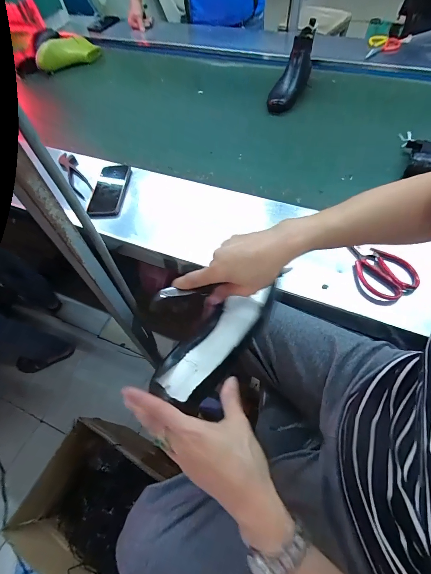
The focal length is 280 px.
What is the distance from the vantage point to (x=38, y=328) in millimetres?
1226

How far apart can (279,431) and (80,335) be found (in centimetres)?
112.6

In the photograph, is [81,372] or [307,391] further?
[81,372]

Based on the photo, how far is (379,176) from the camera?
1098 mm

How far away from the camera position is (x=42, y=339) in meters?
1.218

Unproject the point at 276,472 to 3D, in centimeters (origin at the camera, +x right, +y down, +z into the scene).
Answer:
(9.4, 28.6, 43.8)

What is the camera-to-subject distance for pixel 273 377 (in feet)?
1.711

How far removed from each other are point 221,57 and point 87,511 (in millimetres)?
1625

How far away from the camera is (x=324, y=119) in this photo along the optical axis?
1.001 meters

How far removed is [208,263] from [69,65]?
1.210m

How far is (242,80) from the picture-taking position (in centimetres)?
118.3

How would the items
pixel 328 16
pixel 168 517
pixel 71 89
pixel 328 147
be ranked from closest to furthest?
1. pixel 168 517
2. pixel 328 147
3. pixel 71 89
4. pixel 328 16

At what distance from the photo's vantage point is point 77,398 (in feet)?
3.786

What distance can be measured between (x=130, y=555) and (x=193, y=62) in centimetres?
152.4

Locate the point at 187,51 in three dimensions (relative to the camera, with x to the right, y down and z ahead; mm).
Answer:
(-116, -964, 1166)

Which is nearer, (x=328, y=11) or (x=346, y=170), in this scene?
(x=346, y=170)

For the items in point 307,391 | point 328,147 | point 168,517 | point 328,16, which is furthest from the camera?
point 328,16

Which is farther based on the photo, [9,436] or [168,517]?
[9,436]

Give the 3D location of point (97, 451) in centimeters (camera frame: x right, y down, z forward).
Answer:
(-37.9, 53.0, 91.8)

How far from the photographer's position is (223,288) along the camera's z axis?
0.347 m

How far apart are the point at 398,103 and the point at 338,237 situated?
0.973 meters

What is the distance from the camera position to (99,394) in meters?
1.138

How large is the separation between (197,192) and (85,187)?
11.56 inches
